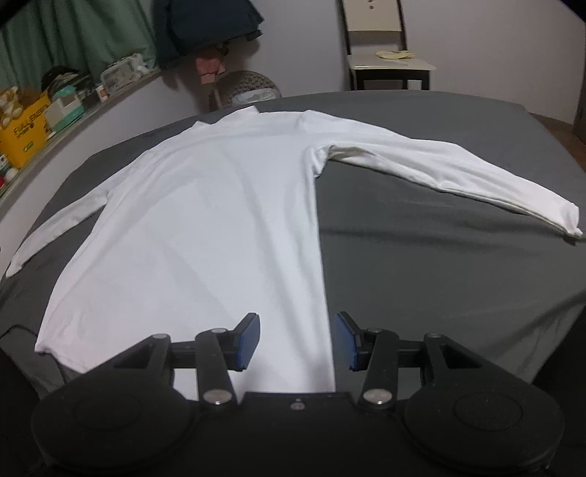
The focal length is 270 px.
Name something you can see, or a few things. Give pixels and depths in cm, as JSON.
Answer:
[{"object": "chair", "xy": [385, 59], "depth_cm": 108.0}, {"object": "white long-sleeved shirt", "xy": [219, 228], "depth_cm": 32.3}, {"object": "round woven basket", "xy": [249, 87], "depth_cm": 145.5}, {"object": "grey bed", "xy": [421, 257], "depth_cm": 25.7}]

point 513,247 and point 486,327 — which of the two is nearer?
point 486,327

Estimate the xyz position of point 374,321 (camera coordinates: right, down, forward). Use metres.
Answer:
(0.065, 0.056, 0.225)

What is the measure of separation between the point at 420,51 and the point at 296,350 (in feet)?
5.996

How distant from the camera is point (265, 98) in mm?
1268

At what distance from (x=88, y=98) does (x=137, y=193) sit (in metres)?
1.125

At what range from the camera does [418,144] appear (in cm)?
36.8

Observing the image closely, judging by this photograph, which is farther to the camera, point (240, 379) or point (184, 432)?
point (240, 379)

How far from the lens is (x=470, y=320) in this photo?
205mm

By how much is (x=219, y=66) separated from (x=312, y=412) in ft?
5.203

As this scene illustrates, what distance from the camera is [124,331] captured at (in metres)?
0.250

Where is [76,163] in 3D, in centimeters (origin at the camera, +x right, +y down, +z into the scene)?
(-78.9, -32.6, 68.9)

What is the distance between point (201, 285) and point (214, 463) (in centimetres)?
25.2

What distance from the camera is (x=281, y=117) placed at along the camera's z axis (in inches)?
19.37

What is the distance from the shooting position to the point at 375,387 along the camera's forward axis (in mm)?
61

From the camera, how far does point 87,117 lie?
0.693 meters

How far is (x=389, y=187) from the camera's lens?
33.1 centimetres

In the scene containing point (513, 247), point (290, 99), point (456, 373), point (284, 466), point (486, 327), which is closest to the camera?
point (284, 466)
